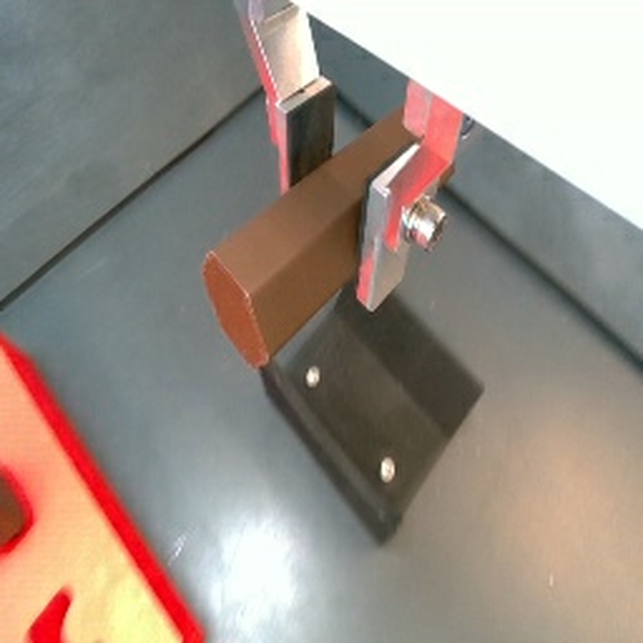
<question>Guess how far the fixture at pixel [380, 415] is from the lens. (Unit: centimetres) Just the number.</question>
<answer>29.7</answer>
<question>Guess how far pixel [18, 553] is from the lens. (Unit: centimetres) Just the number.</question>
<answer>22.8</answer>
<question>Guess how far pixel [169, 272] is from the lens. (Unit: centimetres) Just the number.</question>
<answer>35.5</answer>
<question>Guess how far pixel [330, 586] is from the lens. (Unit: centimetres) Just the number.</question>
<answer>26.3</answer>
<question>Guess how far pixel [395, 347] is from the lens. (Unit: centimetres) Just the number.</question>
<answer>30.3</answer>
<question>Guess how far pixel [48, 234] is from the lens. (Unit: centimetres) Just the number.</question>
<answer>35.1</answer>
